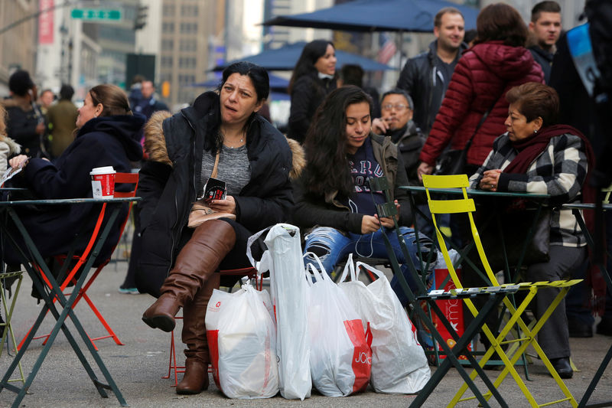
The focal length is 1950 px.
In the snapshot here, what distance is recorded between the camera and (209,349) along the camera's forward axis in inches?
372

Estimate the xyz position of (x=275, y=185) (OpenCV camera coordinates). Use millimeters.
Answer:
(-164, -99, 10562)

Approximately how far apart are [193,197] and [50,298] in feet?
4.50

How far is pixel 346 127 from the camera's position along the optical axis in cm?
1217

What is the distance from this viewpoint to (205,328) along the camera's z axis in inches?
383

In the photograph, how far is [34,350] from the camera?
12094mm

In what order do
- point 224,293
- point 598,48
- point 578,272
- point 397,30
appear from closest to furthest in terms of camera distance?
point 598,48 → point 224,293 → point 578,272 → point 397,30

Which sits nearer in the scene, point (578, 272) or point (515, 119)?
point (515, 119)

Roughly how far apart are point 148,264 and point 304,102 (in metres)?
7.52

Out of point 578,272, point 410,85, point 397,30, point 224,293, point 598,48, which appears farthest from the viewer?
point 397,30

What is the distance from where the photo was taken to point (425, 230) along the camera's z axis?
16.9 metres

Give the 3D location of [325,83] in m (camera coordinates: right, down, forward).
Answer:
(0.17, -1.08, 17.48)

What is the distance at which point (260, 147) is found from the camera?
1059 cm

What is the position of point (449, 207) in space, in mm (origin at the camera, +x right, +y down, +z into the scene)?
(717, 15, 9750)

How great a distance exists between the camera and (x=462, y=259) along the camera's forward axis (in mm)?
10219

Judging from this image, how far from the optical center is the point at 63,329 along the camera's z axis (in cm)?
891

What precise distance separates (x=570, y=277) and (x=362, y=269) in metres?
5.61

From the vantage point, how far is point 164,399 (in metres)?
9.25

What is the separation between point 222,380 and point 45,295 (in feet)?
3.28

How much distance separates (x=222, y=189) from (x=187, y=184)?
0.19m

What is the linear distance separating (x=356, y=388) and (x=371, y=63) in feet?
95.3

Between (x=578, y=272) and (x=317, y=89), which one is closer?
(x=578, y=272)

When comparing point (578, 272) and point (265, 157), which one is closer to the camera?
point (265, 157)
